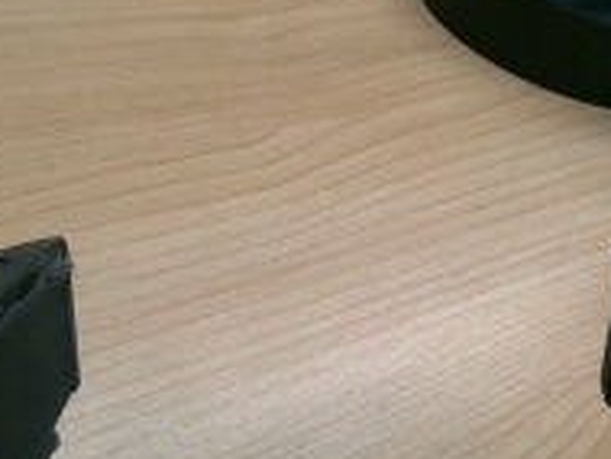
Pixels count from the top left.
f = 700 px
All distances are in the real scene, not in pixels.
Tell me how far it is between the point at (318, 17) and the point at (551, 179). 10.6 centimetres
what depth is the point at (606, 147) at 24.2 centimetres
How far into the scene is the point at (476, 98), counting from the camera? 24.9 centimetres
The point at (379, 431) — depth? 15.7 centimetres
The point at (551, 179) closer than 14 centimetres to the lens? Yes or no? No
Between the point at (50, 211) and the point at (606, 147), what's the distance? 18.1 centimetres
The point at (318, 17) closer than 50 centimetres to the lens? Yes or no? Yes
What's the camera's distance to the point at (50, 211)? 18.2 centimetres
